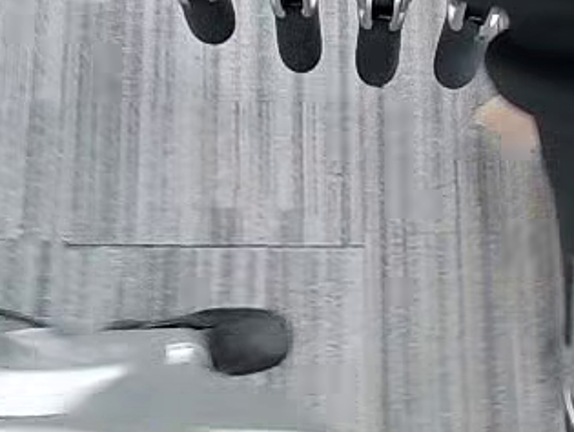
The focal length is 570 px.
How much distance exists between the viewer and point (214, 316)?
1.950ft

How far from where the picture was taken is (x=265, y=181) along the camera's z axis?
62.7 cm

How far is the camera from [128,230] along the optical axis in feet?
1.968

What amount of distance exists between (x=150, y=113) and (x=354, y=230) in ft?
0.829

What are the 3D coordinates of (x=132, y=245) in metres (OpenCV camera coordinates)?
(-0.156, 0.030, 0.599)

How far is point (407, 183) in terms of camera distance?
2.133 ft

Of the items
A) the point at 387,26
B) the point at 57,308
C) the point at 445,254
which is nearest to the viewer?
the point at 387,26

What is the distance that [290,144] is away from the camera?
0.638m

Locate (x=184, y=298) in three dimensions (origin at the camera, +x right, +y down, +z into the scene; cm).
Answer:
(-10.3, 8.5, 59.7)

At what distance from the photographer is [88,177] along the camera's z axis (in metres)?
0.603

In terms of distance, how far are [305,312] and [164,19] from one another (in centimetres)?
35.5

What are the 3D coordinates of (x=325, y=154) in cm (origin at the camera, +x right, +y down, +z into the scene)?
(4.4, -7.0, 64.2)

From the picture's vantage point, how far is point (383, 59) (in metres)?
0.185

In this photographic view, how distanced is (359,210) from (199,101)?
21.3 centimetres

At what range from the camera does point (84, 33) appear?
0.627 meters

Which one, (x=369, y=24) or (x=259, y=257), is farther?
(x=259, y=257)

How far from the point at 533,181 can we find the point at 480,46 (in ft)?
1.898

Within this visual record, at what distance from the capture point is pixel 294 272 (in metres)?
0.616

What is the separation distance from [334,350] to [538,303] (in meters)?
0.254

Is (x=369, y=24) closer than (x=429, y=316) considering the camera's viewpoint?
Yes

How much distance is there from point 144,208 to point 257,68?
199 millimetres

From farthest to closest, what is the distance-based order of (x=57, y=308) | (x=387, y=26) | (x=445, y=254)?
(x=445, y=254)
(x=57, y=308)
(x=387, y=26)
